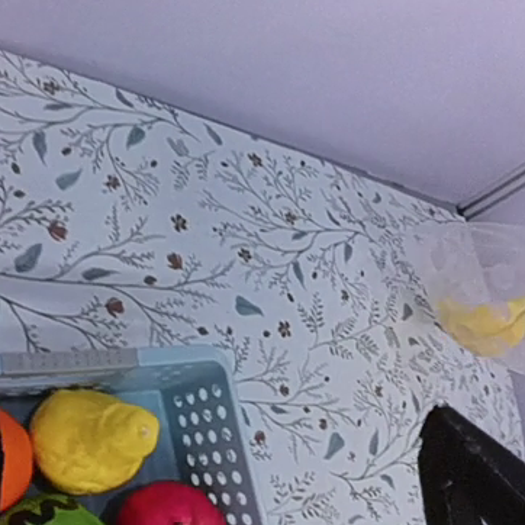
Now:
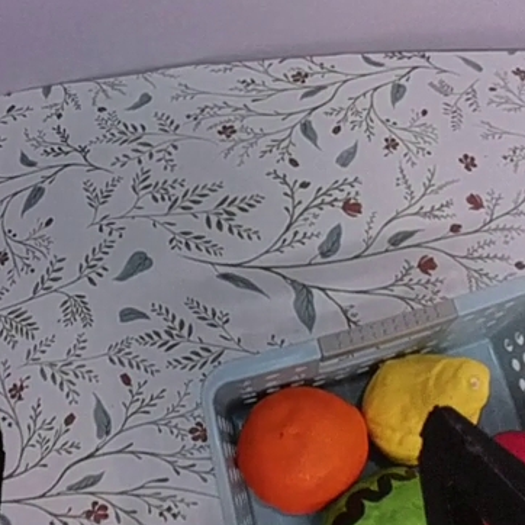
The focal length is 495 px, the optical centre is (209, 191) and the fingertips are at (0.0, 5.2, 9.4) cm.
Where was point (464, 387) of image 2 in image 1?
[133, 433]
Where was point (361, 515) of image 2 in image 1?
out of view
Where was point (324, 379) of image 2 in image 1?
out of view
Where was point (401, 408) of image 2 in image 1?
[68, 439]
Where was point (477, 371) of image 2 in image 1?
[148, 422]
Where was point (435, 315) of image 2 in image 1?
[116, 361]
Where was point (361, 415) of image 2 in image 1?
[28, 436]
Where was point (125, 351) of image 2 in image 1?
out of view
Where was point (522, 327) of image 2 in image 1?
[195, 388]
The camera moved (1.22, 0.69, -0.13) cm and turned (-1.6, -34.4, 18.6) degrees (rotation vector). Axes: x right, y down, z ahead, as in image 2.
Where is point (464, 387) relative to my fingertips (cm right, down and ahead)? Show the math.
Same point in image 1: (133, 433)
Lens distortion: too large to triangulate
Depth ≈ 21.4 cm
Right of the camera ≈ 12.8 cm
Down from the camera ≈ 9.9 cm
From the fingertips = (right, down, depth) - fingertips = (12.8, 9.9, 21.4) - (0.0, 5.2, 9.4) = (12.8, 4.7, 12.0) cm
Would the fingertips close on that exact spot? no
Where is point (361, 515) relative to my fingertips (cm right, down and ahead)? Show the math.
Same point in image 1: out of view, so can't triangulate
Depth ≈ 20.4 cm
Right of the camera ≈ 7.6 cm
Down from the camera ≈ 16.3 cm
From the fingertips = (right, down, depth) - fingertips = (7.6, 16.3, 20.4) - (0.0, 5.2, 9.4) = (7.6, 11.1, 11.0) cm
Would the fingertips close on that exact spot? no
